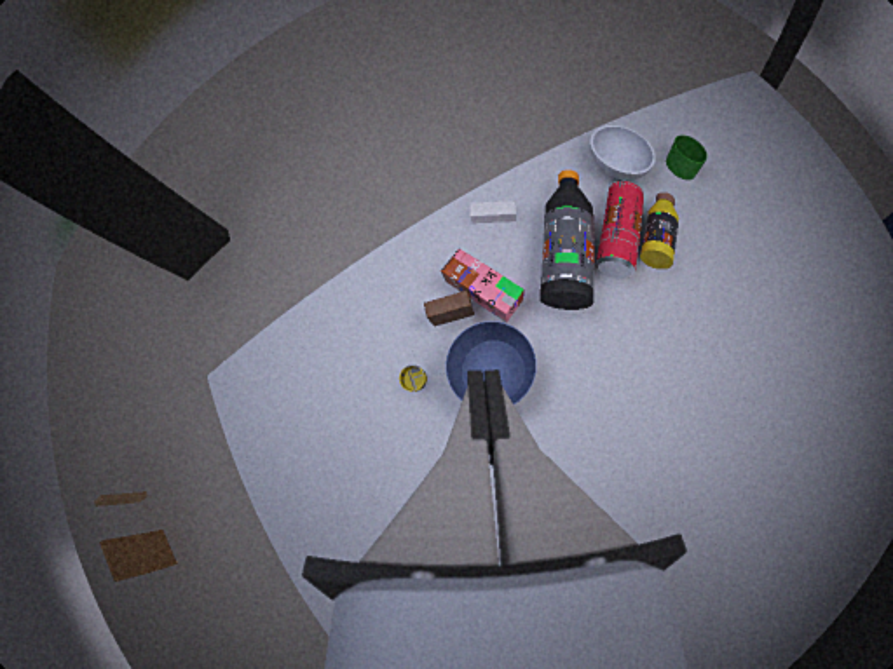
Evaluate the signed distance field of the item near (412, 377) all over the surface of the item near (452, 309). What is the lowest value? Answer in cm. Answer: 5.6 cm.
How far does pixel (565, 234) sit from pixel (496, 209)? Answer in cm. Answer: 11.6 cm.
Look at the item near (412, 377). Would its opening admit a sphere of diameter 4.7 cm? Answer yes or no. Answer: No.
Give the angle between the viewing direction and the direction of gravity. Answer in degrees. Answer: 17°.
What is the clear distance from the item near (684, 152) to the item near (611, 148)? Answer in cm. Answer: 4.2 cm.
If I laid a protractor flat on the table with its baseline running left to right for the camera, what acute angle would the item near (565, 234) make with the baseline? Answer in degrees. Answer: 81°.
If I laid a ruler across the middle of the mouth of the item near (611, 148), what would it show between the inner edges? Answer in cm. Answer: 9.6 cm.
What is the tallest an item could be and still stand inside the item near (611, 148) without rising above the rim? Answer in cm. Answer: 4.0 cm.
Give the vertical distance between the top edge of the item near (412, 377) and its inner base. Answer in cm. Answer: 1.4 cm.
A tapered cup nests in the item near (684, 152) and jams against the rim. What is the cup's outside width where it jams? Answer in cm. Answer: 5.8 cm.
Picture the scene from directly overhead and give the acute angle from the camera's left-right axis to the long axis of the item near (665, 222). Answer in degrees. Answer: 67°.
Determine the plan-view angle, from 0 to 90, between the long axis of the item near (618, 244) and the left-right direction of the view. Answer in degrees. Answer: 70°.
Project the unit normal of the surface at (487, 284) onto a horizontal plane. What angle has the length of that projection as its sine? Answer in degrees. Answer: 0°.
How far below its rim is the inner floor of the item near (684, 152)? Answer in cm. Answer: 4.5 cm.
